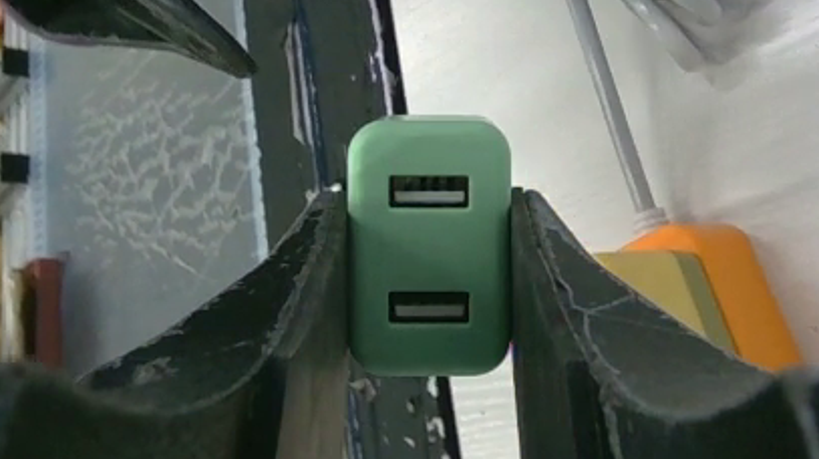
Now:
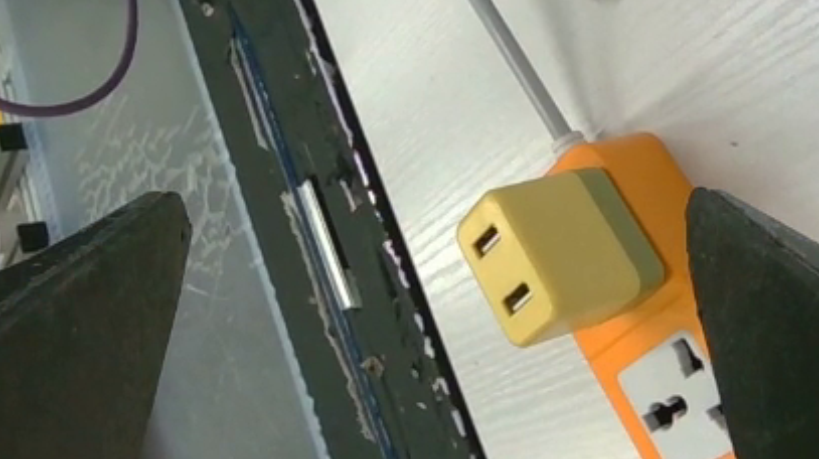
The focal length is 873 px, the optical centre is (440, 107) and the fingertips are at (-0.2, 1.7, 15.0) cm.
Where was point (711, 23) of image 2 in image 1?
out of view
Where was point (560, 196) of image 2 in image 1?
[656, 275]
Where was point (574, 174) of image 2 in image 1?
[671, 254]
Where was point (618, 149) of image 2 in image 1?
[709, 239]
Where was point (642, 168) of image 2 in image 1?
[731, 264]
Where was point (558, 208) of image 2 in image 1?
[654, 287]
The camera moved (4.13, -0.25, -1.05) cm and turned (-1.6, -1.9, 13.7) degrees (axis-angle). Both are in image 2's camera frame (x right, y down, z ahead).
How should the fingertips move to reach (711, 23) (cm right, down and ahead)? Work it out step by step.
Same point in image 1: out of view, so can't triangulate
Depth by eye ~ 26.5 cm
Right of the camera = (x - centre x) * depth / focal length = (711 - 440) * 26.5 / 873 = 8.2 cm
Down from the camera = (y - centre y) * depth / focal length = (23 - 107) * 26.5 / 873 = -2.5 cm
Offset = (right, down, depth) - fingertips = (8.2, -2.5, 26.5) - (-0.2, 1.7, 15.0) = (8.4, -4.2, 11.5) cm
Between the fingers? no
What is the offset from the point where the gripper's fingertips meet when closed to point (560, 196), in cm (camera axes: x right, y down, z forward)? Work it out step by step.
Same point in image 1: (656, 275)
Lens distortion: small
With the camera's turn undone = (656, 275) rotated by (1.6, 1.9, -13.7) degrees = (717, 192)
Disparity in x = 717 - 560 = 157 px
Pixels from centre = 717 - 440 = 277 px
Depth = (focal length * move right - pixels from centre * move ahead) / disparity = (873 * 4.13 - 277 * (-1.05)) / 157 = (3605.49 - (-290.85)) / 157 = 3896.34 / 157 = 24.8 cm
Right of the camera = (x - centre x) * depth / focal length = (560 - 440) * 24.8 / 873 = 3.4 cm
Down from the camera = (y - centre y) * depth / focal length = (196 - 107) * 24.8 / 873 = 2.5 cm
Offset = (right, down, depth) - fingertips = (3.4, 2.5, 24.8) - (-0.2, 1.7, 15.0) = (3.6, 0.8, 9.8) cm
Between the fingers? no
